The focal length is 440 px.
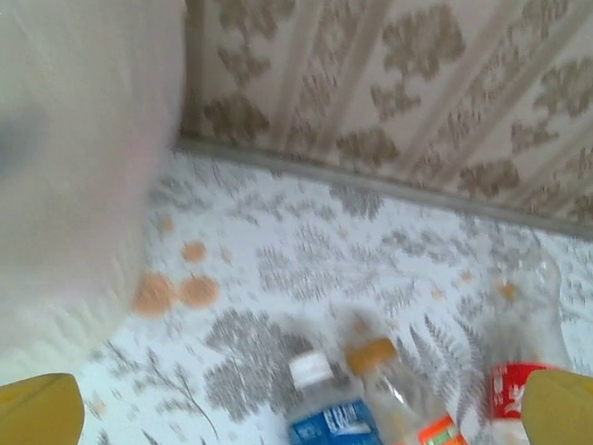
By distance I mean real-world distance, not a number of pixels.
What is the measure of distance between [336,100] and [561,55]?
0.188 m

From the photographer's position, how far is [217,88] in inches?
16.84

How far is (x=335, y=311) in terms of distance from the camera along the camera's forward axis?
40.2 cm

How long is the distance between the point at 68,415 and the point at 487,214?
48.9 centimetres

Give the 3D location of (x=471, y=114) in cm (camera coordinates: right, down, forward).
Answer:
(16.4, -10.1, 41.7)

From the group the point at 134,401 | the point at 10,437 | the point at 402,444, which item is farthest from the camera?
the point at 134,401

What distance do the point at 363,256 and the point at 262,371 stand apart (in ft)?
0.489

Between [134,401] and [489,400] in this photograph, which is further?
[489,400]

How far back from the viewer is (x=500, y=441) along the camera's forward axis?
37.3cm

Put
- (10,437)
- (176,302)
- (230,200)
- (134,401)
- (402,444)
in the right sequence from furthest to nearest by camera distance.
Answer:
1. (230,200)
2. (176,302)
3. (134,401)
4. (402,444)
5. (10,437)

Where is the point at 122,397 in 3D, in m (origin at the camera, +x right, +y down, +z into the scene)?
(-0.133, 0.134, 0.333)

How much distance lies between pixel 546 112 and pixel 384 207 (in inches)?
6.81

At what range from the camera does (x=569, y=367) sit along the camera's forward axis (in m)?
0.421

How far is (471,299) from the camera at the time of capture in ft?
1.432

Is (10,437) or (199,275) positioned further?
(199,275)

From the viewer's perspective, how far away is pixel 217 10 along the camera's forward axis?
1.174 feet

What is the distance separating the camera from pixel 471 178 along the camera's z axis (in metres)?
0.493

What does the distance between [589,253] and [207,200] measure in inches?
16.69

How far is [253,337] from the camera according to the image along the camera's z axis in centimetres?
37.6

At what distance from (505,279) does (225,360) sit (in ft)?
0.969

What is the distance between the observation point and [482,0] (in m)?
0.325

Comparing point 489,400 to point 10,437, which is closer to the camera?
point 10,437

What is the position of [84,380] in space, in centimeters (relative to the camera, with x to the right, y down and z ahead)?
(-16.2, 12.1, 33.4)
